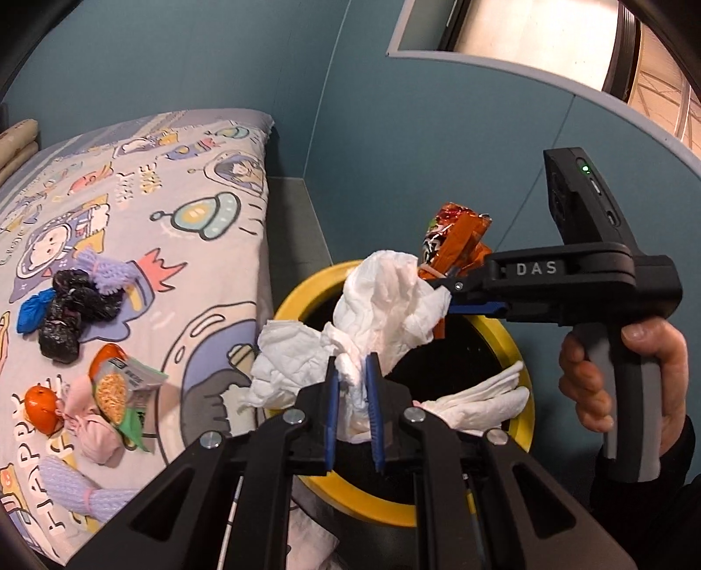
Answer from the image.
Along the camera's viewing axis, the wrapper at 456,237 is 19 centimetres out.
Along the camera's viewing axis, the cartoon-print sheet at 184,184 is 46 centimetres out.
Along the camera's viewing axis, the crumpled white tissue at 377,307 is 13 centimetres out.
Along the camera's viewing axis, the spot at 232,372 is 24 centimetres out.
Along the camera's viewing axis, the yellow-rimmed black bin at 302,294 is 24 centimetres out.
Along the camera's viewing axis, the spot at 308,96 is 125 centimetres out.
